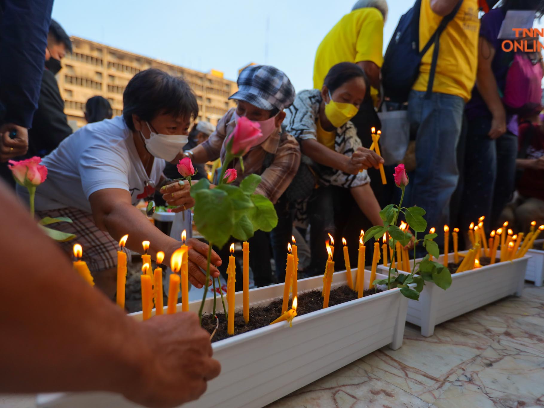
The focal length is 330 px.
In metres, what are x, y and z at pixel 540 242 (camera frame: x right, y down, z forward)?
(1.89, 0.27, 2.28)

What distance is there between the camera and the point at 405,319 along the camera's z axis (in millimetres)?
1141

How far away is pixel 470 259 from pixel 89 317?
1.42 m

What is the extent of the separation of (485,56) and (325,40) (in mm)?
1080

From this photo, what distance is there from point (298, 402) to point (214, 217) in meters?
0.58

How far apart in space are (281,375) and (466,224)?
2.26m

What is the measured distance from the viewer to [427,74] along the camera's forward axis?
2.00m

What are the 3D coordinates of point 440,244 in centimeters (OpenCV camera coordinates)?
(124, 30, 240)

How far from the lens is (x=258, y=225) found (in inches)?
24.8

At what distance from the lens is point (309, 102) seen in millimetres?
1827

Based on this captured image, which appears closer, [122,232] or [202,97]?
[122,232]

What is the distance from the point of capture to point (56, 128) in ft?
6.50

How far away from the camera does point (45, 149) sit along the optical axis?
2015 millimetres

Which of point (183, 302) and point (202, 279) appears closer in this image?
point (183, 302)

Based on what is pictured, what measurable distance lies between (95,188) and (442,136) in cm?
187

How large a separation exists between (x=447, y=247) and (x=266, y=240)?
881 mm

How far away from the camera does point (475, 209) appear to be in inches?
94.6

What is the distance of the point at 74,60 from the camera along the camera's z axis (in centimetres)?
2131

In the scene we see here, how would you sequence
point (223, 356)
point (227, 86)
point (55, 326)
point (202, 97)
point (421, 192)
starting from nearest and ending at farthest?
1. point (55, 326)
2. point (223, 356)
3. point (421, 192)
4. point (202, 97)
5. point (227, 86)

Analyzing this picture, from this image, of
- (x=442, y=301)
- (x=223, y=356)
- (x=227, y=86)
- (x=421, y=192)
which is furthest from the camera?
(x=227, y=86)

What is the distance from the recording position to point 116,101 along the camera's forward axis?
22445 millimetres

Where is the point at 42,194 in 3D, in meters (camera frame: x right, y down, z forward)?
(-0.96, -0.04, 1.40)
